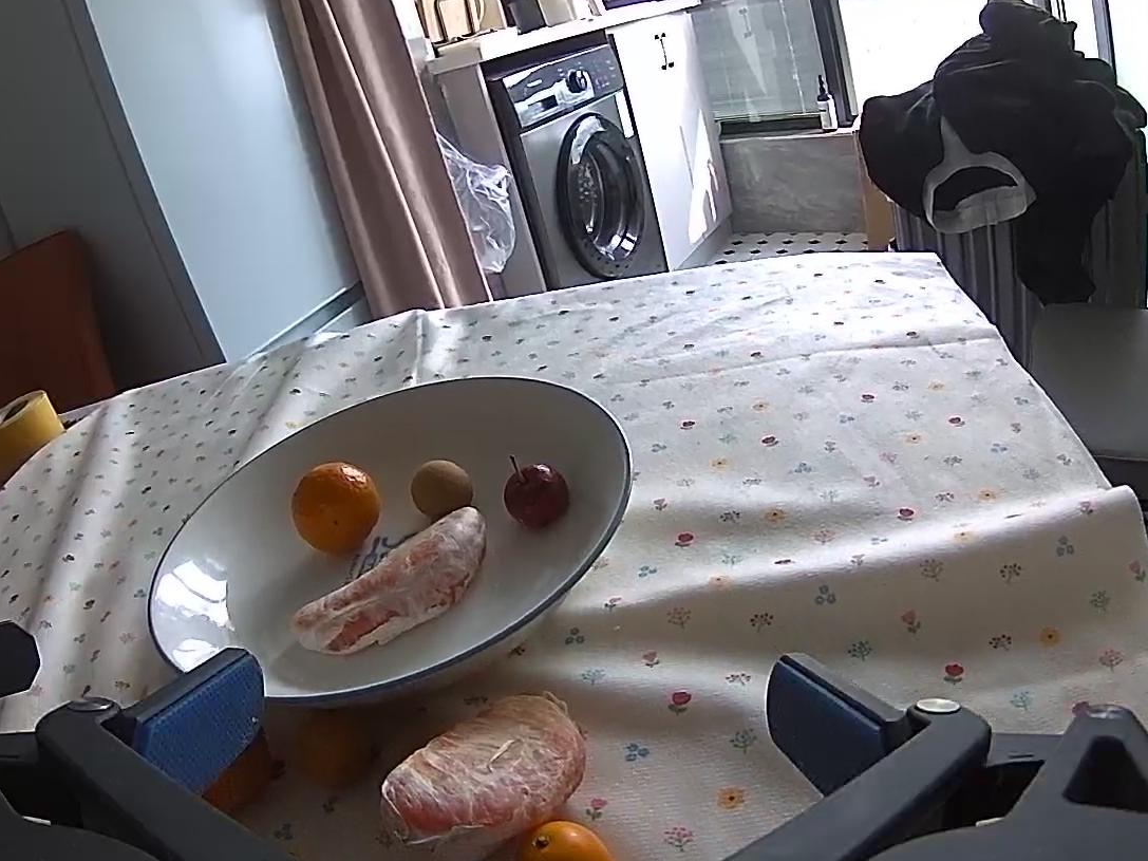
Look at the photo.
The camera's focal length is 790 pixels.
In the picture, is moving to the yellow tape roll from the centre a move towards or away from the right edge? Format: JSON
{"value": "away from"}
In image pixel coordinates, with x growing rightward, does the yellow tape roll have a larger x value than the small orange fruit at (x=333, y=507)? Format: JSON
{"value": "no"}
